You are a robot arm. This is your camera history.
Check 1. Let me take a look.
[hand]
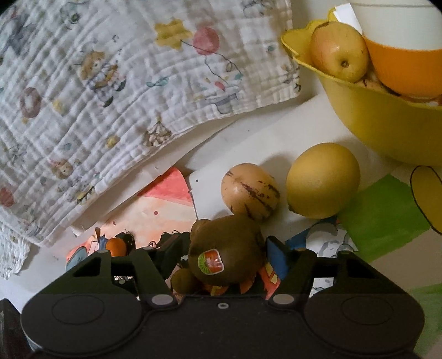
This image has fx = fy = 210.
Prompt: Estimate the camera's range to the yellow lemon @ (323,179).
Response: 129 mm

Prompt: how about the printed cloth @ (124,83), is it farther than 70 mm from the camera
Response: Yes

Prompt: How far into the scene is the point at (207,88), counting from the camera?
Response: 176 mm

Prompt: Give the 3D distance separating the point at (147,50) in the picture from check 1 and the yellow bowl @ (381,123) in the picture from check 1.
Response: 189 mm

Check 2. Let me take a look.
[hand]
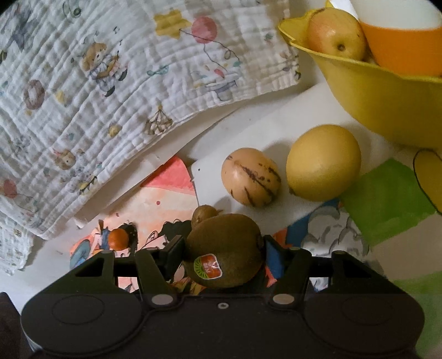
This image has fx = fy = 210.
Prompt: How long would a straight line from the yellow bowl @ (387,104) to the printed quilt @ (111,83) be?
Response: 229 mm

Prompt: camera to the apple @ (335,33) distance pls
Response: 108 mm

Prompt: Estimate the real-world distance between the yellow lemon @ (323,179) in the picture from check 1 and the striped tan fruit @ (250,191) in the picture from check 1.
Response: 57 mm

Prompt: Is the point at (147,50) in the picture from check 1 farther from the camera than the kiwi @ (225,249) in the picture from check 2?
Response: Yes

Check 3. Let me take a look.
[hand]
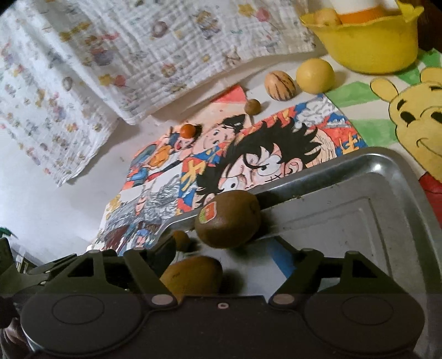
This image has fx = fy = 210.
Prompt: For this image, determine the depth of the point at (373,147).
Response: 149 mm

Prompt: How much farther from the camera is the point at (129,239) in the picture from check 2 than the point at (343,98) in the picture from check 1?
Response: 149 mm

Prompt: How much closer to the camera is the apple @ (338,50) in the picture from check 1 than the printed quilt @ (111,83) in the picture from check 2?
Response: 45 mm

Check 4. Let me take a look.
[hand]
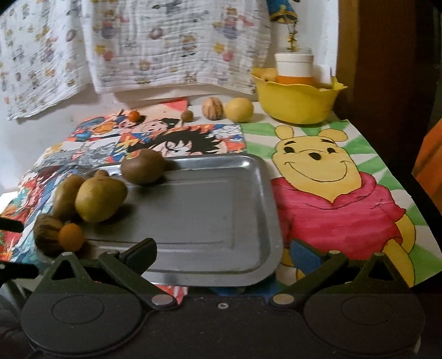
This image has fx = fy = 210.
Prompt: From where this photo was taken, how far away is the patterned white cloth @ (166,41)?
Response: 396 mm

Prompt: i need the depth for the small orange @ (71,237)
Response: 183 mm

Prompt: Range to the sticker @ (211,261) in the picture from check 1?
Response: 141 mm

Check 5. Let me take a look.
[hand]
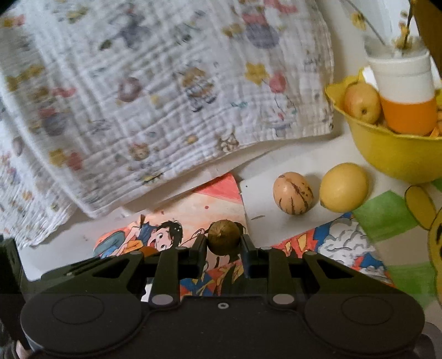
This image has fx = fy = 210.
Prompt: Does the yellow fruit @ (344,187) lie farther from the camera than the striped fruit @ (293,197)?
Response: No

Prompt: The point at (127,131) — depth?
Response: 259 mm

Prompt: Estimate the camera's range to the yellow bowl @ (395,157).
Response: 159 mm

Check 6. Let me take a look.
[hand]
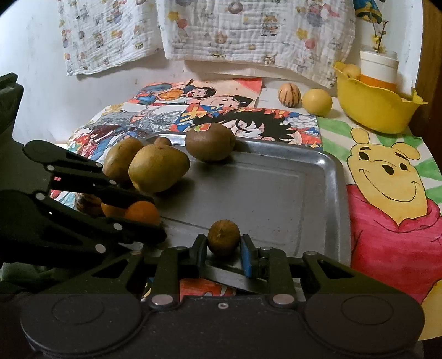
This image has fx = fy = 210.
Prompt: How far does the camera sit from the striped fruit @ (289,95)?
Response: 373 mm

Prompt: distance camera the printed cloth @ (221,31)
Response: 384 mm

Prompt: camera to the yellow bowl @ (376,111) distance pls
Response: 271 mm

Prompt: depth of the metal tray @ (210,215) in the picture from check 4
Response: 230 mm

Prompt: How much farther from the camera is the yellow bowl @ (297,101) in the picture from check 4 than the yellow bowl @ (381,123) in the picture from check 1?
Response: 246 mm

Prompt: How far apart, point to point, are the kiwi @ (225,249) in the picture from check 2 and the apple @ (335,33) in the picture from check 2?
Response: 180 mm

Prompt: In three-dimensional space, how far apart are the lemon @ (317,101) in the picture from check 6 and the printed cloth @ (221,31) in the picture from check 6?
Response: 283 mm

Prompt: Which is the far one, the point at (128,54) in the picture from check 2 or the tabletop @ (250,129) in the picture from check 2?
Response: The tabletop @ (250,129) in the picture from check 2

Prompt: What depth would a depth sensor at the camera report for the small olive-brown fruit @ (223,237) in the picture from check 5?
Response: 135 mm

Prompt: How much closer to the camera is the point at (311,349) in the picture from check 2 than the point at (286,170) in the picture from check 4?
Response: 260 mm

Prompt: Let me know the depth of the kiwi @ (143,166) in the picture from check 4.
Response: 255 mm

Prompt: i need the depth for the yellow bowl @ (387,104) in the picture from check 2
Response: 92 mm

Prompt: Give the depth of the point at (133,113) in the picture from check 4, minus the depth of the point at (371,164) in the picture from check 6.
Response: 223 mm

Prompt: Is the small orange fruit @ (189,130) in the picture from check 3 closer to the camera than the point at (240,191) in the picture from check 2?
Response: No

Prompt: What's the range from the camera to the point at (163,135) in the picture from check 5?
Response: 271 mm

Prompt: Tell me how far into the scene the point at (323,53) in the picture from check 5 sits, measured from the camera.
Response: 201 mm

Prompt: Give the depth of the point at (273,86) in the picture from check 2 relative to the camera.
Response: 198 mm

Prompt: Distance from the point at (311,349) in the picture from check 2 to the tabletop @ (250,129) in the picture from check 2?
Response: 241 mm

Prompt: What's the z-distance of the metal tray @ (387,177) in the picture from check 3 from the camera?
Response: 135 mm

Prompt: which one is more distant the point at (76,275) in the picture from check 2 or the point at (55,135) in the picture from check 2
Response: The point at (55,135) in the picture from check 2

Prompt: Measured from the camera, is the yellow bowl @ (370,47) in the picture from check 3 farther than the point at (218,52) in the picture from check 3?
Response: No

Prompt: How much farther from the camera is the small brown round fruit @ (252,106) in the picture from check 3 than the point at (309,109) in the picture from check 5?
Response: 70 mm

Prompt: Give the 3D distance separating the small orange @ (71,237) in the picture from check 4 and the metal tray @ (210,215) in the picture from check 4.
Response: 166 mm

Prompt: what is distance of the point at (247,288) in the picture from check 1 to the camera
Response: 160 mm

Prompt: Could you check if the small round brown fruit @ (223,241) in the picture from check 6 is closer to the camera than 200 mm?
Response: Yes

